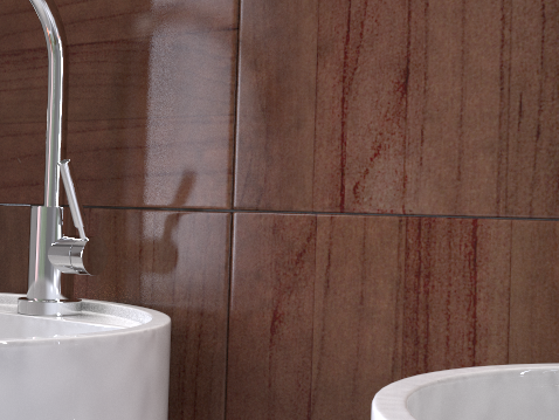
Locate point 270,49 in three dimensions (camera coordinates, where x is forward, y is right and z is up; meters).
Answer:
(0.85, -0.01, 0.13)

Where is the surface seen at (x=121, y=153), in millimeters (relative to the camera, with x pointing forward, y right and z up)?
(938, -145, 51)

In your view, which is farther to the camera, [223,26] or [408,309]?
[223,26]

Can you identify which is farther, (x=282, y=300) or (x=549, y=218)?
(x=282, y=300)

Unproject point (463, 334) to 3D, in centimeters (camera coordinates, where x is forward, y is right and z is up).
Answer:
(76, 13, -9)

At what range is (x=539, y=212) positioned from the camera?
735mm

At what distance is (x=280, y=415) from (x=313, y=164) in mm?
204

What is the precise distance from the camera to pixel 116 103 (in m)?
0.94

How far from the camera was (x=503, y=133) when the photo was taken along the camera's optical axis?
75 cm

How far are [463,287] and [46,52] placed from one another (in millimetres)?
474

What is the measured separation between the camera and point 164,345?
76 centimetres

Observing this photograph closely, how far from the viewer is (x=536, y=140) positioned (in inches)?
29.0

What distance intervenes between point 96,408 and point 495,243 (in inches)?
11.9

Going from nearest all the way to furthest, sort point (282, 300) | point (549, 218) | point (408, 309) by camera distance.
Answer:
1. point (549, 218)
2. point (408, 309)
3. point (282, 300)

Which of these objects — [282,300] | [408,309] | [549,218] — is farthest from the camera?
[282,300]

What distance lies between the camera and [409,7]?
79 cm

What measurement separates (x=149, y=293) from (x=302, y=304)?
16 centimetres

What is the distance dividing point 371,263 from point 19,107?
0.41m

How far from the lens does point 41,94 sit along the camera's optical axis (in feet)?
3.26

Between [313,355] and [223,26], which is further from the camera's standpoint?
[223,26]

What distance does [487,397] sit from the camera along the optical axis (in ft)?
1.91

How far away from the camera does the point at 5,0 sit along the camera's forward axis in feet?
3.36

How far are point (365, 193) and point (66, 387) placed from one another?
0.93ft
